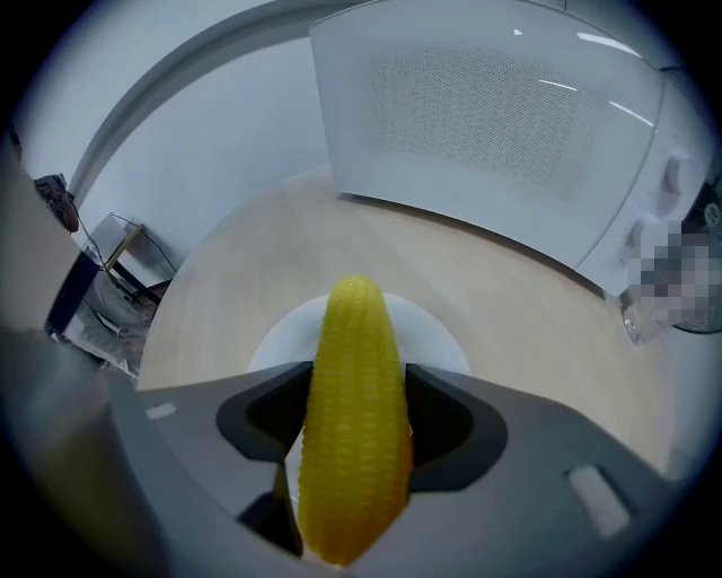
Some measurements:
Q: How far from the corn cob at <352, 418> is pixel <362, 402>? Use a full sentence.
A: As the crow flies, pixel <362, 402> to the corn cob at <352, 418> is 8 millimeters.
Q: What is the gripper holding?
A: It is holding a yellow corn cob.
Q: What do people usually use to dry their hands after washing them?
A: A towel
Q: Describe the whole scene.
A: A fisheye view looks over a gripper with dark fingertips closed around a yellow corn cob, above a white plate on a pale wooden tabletop. A white microwave-like appliance with two knobs stands at the back right, near a plain white wall. Some cables and other items are visible on the left, and part of the right side is pixelated.
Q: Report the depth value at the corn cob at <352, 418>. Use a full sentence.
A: From the viewpoint of this photo, the corn cob at <352, 418> is 62 millimeters away.
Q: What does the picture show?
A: A gripper holds a yellow corn cob above a white plate on a light wooden table, with a white microwave behind it.
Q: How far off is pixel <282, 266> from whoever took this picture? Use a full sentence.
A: Pixel <282, 266> lies at roughly 186 millimeters from the camera.
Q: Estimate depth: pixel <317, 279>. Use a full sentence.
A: The depth at pixel <317, 279> is 170 millimeters.
